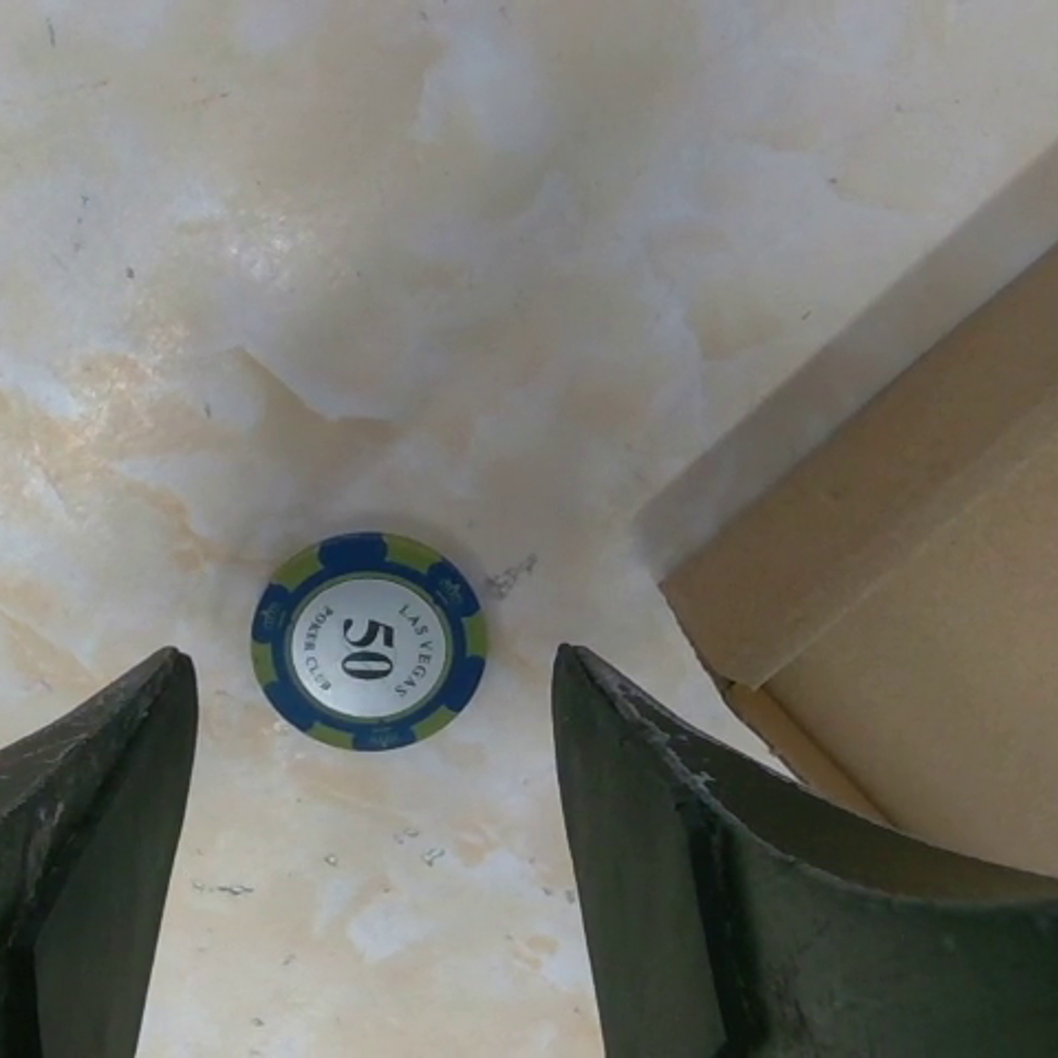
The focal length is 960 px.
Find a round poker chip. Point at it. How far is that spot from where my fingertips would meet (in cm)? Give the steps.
Where the fingertips would meet: at (374, 667), depth: about 14.9 cm
Round poker chip: at (369, 640), depth: about 15.9 cm
Ahead = object depth - fingertip depth = 15.9 - 14.9 = 1.0 cm
Right of the fingertips: about -0.1 cm
Down from the fingertips: about -0.3 cm
Distance = sqrt(ahead^2 + right^2 + down^2) = sqrt(1.0^2 + (-0.1)^2 + (-0.3)^2) = 1.0 cm
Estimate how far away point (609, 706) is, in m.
0.12
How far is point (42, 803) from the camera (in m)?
0.09
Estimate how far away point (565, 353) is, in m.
0.15
